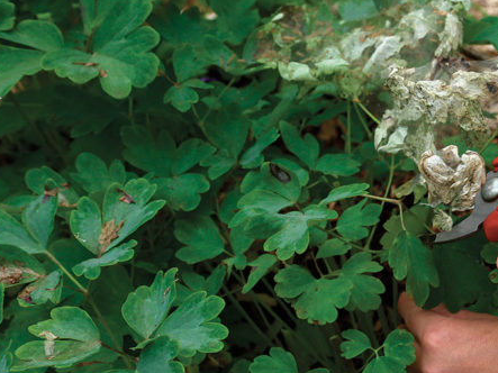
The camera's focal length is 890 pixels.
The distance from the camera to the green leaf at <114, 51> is 0.731 meters.
